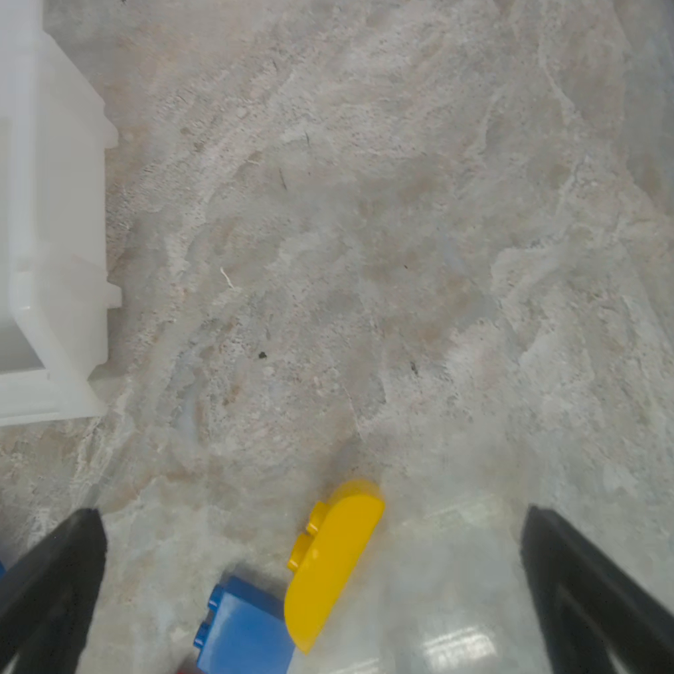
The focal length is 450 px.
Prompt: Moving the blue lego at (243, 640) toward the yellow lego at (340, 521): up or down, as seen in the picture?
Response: Up.

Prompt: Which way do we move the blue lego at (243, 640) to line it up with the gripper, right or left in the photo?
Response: Right.

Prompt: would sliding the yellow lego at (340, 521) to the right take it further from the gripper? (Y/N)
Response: Y.

